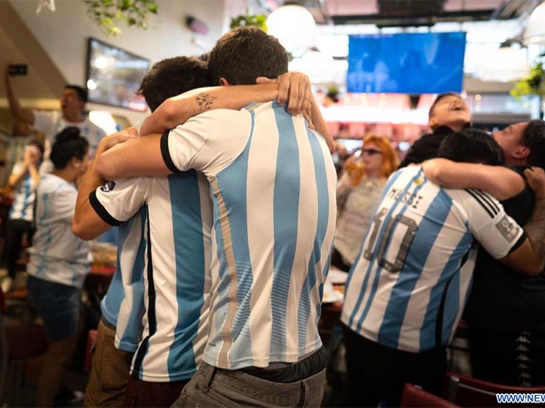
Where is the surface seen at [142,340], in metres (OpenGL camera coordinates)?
(-0.34, -0.36, -1.27)

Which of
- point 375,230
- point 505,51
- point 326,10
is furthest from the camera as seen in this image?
point 326,10

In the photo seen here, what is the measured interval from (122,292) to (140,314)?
111 millimetres

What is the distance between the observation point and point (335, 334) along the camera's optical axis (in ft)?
12.2

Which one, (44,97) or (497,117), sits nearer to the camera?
(44,97)

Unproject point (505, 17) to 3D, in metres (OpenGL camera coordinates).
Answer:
(3.77, 3.01, -7.66)

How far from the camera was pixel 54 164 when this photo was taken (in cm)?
278

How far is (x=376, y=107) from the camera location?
1155 cm

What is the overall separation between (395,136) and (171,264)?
10666 mm

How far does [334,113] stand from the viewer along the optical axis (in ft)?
38.6

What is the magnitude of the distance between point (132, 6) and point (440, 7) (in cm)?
528

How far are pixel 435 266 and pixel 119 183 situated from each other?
1226 millimetres

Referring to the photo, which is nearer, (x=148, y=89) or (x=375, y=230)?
(x=148, y=89)

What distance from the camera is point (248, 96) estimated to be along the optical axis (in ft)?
3.84

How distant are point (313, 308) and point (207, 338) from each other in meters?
0.30

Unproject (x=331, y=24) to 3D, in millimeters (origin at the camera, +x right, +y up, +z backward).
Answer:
(1132, 3436, -9112)

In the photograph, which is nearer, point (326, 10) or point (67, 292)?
point (67, 292)

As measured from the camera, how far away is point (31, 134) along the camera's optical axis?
6.72 metres

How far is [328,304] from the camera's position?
100 inches

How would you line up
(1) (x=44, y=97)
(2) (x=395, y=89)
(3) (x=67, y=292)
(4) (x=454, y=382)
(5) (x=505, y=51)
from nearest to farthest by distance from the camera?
(4) (x=454, y=382) → (3) (x=67, y=292) → (2) (x=395, y=89) → (5) (x=505, y=51) → (1) (x=44, y=97)

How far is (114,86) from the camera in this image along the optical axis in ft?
19.1

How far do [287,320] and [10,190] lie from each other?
7191 mm

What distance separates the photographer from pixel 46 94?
5.45 meters
